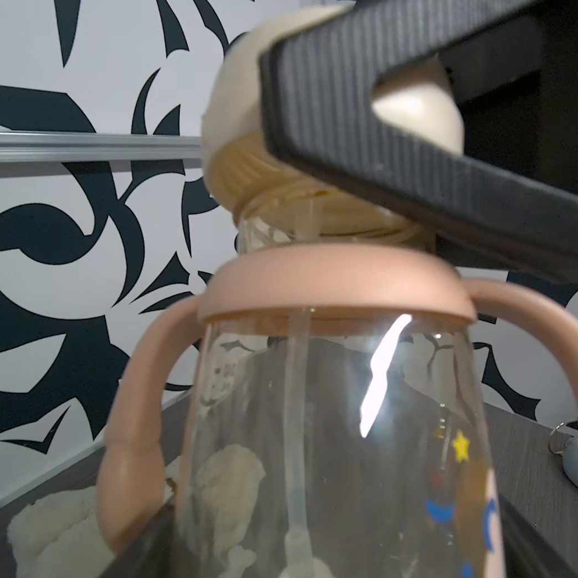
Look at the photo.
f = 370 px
* **the cream plush dog near (56, 537) horizontal offset from tool tip:** left 9.3 inches
* **Vertical direction from the gripper's centerline to the cream plush dog near (56, 537) in wrist view:** down
* **lens-to-cream plush dog near (56, 537) distance:** 12.7 inches
